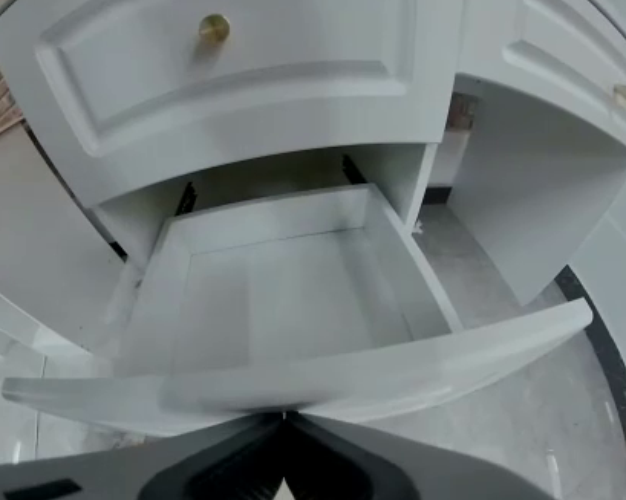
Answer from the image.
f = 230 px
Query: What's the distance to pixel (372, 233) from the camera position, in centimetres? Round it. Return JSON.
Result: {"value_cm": 36}
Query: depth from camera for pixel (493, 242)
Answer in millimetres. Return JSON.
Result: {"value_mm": 824}
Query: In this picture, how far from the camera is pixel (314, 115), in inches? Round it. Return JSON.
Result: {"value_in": 8}
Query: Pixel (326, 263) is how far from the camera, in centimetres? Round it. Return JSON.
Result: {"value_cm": 35}
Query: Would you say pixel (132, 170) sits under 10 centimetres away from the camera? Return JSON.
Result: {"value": false}
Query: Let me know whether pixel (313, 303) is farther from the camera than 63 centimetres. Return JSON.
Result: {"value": false}
